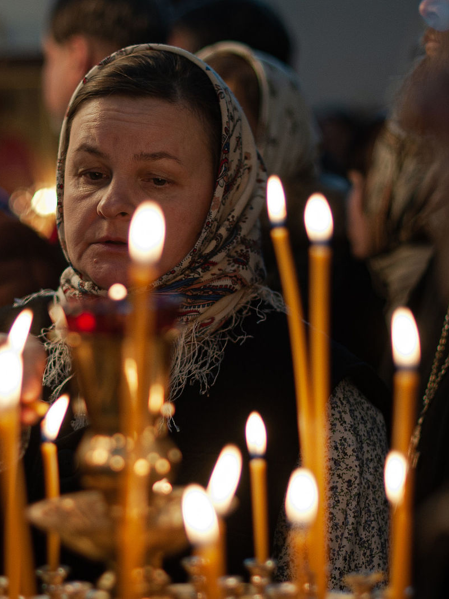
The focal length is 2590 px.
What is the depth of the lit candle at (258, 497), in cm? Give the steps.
Edge pixels: (255, 411), (258, 563)
True span ≈ 11.3 cm
Apparent span = √((258 - 255)² + (563 - 411)²) = 152 px
Depth = focal length × true span / apparent span = 2590 × 11.3 / 152 = 192.5 cm
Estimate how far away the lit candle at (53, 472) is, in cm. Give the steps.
Edge pixels: (59, 396), (49, 570)
True span ≈ 12.9 cm
Apparent span = √((59 - 49)² + (570 - 396)²) = 174 px
Depth = focal length × true span / apparent span = 2590 × 12.9 / 174 = 192.0 cm
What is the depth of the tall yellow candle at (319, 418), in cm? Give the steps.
Edge pixels: (316, 192), (316, 594)
True span ≈ 28.3 cm
Apparent span = 594 - 192 = 402 px
Depth = focal length × true span / apparent span = 2590 × 28.3 / 402 = 182.3 cm
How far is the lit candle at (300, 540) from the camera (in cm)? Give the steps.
Edge pixels: (301, 467), (300, 597)
True span ≈ 8.8 cm
Apparent span = √((301 - 300)² + (597 - 467)²) = 130 px
Depth = focal length × true span / apparent span = 2590 × 8.8 / 130 = 175.3 cm
